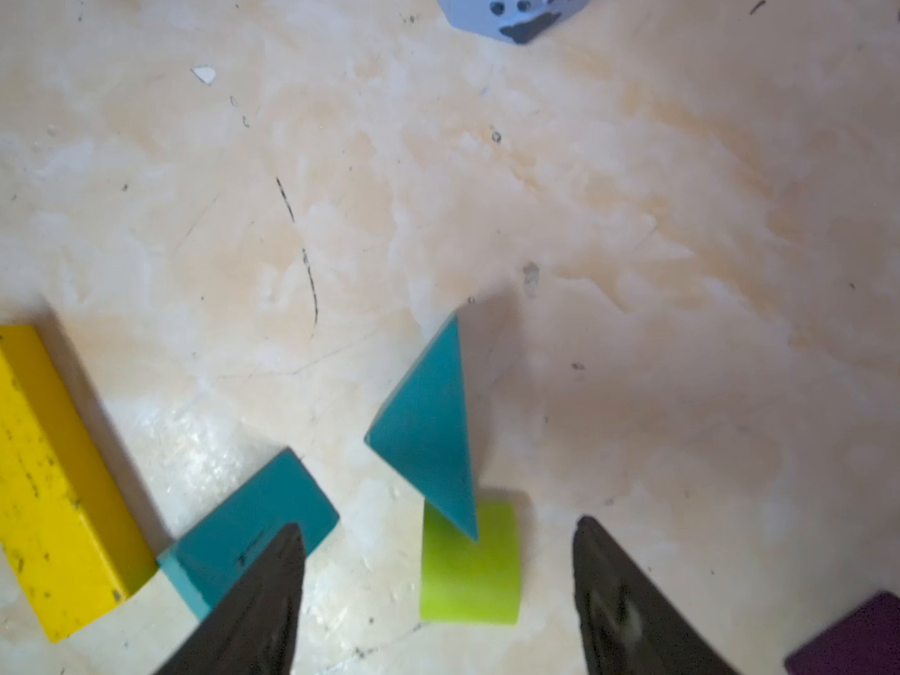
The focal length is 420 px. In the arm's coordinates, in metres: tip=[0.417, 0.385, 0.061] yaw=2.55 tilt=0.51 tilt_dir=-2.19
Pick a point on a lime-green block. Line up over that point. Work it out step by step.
Lime-green block: pixel (468, 572)
Where the gripper would land: (432, 520)
Error right in the image ≈ 0.011 m
Error up in the image ≈ -0.019 m
Image right, in the arm's axes = (cos(yaw), sin(yaw)) = (cos(2.55), sin(2.55)) = (-0.830, 0.558)
Image up, in the arm's axes = (-sin(yaw), cos(yaw)) = (-0.558, -0.830)
Move = error right × image right + error up × image up = 0.011 × (-0.830, 0.558) + (-0.019) × (-0.558, -0.830) = (0.001, 0.022) m
New position = tip + move = (0.417, 0.385) + (0.001, 0.022) = (0.418, 0.407) m
Distance to move = √(0.001² + 0.022²) = 0.022 m
Lined up before the move (within 0.02 m)? 0.022 ≥ 0.02, so no
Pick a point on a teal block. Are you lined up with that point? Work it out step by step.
Teal block: pixel (208, 559)
Where the gripper would land: (432, 520)
Error right in the image ≈ -0.063 m
Error up in the image ≈ -0.012 m
Image right, in the arm's axes = (cos(yaw), sin(yaw)) = (cos(2.55), sin(2.55)) = (-0.830, 0.558)
Image up, in the arm's axes = (-sin(yaw), cos(yaw)) = (-0.558, -0.830)
Move = error right × image right + error up × image up = -0.063 × (-0.830, 0.558) + (-0.012) × (-0.558, -0.830) = (0.059, -0.025) m
New position = tip + move = (0.417, 0.385) + (0.059, -0.025) = (0.476, 0.360) m
Distance to move = √(0.059² + (-0.025)²) = 0.064 m
Lined up (within 0.02 m)? 0.064 ≥ 0.02, so no
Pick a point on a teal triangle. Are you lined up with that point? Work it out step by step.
Teal triangle: pixel (417, 435)
Where the gripper would land: (432, 520)
Error right in the image ≈ -0.005 m
Error up in the image ≈ 0.021 m
Image right, in the arm's axes = (cos(yaw), sin(yaw)) = (cos(2.55), sin(2.55)) = (-0.830, 0.558)
Image up, in the arm's axes = (-sin(yaw), cos(yaw)) = (-0.558, -0.830)
Move = error right × image right + error up × image up = -0.005 × (-0.830, 0.558) + 0.021 × (-0.558, -0.830) = (-0.008, -0.020) m
New position = tip + move = (0.417, 0.385) + (-0.008, -0.020) = (0.409, 0.365) m
Distance to move = √((-0.008)² + (-0.020)²) = 0.022 m
Lined up (within 0.02 m)? 0.022 ≥ 0.02, so no
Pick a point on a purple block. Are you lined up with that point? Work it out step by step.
Purple block: pixel (888, 653)
Where the gripper would land: (432, 520)
Error right in the image ≈ 0.138 m
Error up in the image ≈ -0.044 m
Image right, in the arm's axes = (cos(yaw), sin(yaw)) = (cos(2.55), sin(2.55)) = (-0.830, 0.558)
Image up, in the arm's axes = (-sin(yaw), cos(yaw)) = (-0.558, -0.830)
Move = error right × image right + error up × image up = 0.138 × (-0.830, 0.558) + (-0.044) × (-0.558, -0.830) = (-0.090, 0.114) m
New position = tip + move = (0.417, 0.385) + (-0.090, 0.114) = (0.327, 0.499) m
Distance to move = √((-0.090)² + 0.114²) = 0.145 m
Lined up (within 0.02 m)? 0.145 ≥ 0.02, so no
